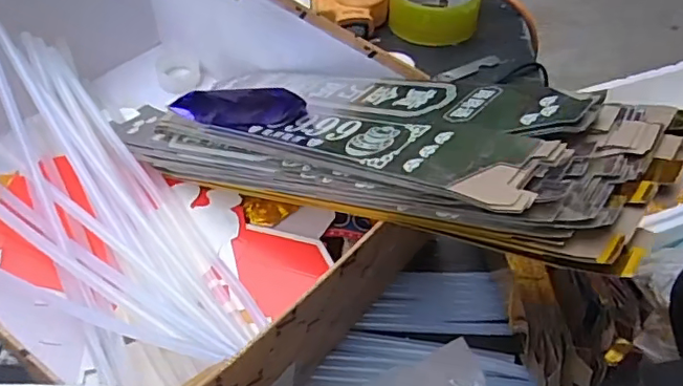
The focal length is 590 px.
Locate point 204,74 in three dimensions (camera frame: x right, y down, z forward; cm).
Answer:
(-11.4, -9.8, 49.4)

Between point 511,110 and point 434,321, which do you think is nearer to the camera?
point 511,110

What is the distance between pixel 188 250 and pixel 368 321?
0.12 meters

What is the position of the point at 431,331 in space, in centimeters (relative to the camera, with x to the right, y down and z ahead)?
(5.6, 8.7, 36.8)

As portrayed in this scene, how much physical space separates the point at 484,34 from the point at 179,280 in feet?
1.39

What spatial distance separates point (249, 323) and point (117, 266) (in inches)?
3.31

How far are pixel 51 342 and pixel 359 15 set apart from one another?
0.40 metres

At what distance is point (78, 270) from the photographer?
341 millimetres

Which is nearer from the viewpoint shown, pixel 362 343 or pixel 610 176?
pixel 610 176

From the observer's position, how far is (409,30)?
1.956 ft

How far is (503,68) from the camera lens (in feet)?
1.86

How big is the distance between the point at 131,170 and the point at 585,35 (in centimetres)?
144.0

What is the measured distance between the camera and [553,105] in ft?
0.84

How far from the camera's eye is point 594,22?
1.59 metres

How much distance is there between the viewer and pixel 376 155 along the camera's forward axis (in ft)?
0.89

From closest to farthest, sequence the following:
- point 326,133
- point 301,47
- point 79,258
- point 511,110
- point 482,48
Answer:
point 511,110, point 326,133, point 79,258, point 301,47, point 482,48

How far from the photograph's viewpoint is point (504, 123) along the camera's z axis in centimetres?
25.8

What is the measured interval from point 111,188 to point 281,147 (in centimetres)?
13.0

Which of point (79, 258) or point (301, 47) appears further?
point (301, 47)

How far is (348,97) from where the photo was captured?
0.34 metres

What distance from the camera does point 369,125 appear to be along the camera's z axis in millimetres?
297

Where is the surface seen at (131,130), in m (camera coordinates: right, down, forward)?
(-0.152, -0.045, 0.430)

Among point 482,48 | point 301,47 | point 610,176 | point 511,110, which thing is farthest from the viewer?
point 482,48
